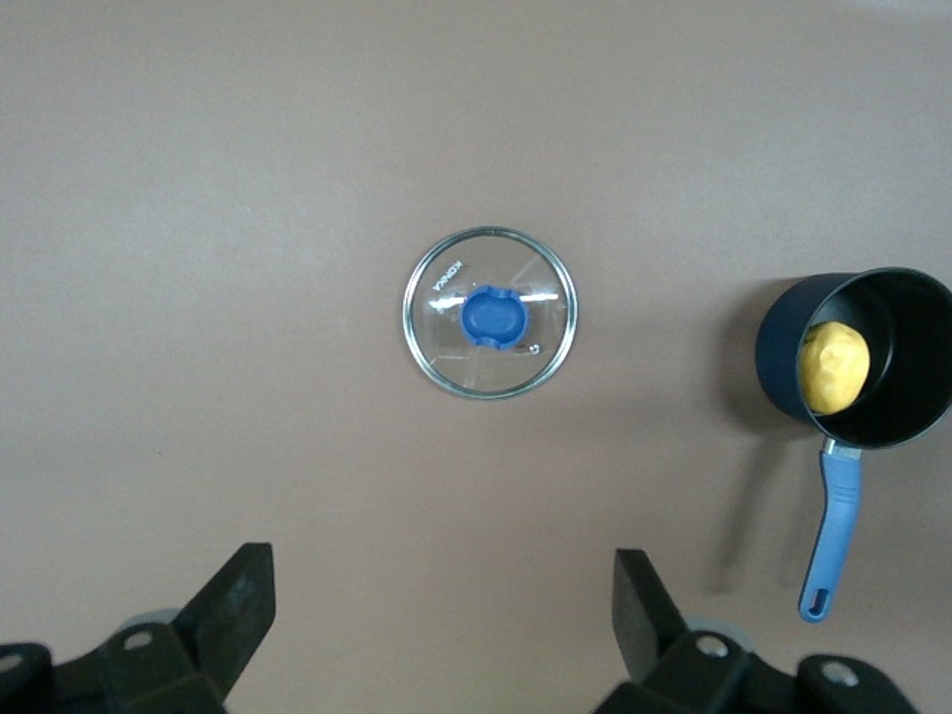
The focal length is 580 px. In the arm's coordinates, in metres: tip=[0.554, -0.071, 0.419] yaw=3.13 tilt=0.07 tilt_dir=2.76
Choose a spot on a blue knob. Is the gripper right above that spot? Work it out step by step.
Blue knob: pixel (494, 316)
Where the gripper would land: (441, 378)
Error right in the picture ≈ 0.050 m
Error up in the picture ≈ 0.063 m
Picture right, in the arm's axes = (cos(yaw), sin(yaw)) = (cos(3.13), sin(3.13)) = (-1.000, 0.012)
Picture up, in the arm's axes = (-sin(yaw), cos(yaw)) = (-0.012, -1.000)
Move = error right × picture right + error up × picture up = 0.050 × (-1.000, 0.012) + 0.063 × (-0.012, -1.000) = (-0.051, -0.062) m
Target = tip + move = (0.554, -0.071) + (-0.051, -0.062) = (0.503, -0.133) m
Length of the move = √((-0.051)² + (-0.062)²) = 0.080 m
Lined up (within 0.02 m)? 0.080 ≥ 0.02, so no
